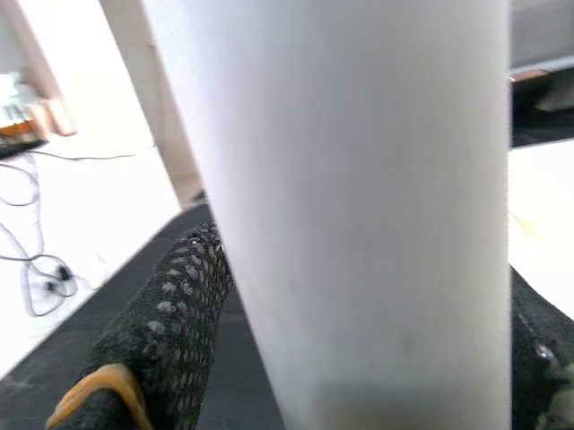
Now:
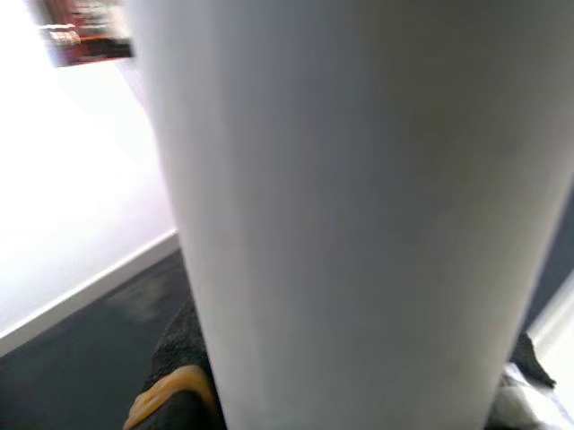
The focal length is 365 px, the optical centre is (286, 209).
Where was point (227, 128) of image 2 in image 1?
out of view
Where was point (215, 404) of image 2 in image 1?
on the gripper
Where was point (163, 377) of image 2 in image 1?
on the gripper
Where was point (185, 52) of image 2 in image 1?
out of view
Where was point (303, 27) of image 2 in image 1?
out of view
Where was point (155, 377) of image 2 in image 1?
on the gripper
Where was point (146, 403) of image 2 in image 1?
on the gripper
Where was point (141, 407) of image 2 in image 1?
on the gripper
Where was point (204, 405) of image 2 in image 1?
on the gripper
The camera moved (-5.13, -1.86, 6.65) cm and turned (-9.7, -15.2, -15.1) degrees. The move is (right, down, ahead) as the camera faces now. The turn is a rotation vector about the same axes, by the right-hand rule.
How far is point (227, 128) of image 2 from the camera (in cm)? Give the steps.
Same point in image 1: out of view, so can't triangulate
Depth ≈ 4.3 cm
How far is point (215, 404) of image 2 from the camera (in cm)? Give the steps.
Same point in image 1: it moves with the camera, so can't triangulate
Depth ≈ 6.5 cm
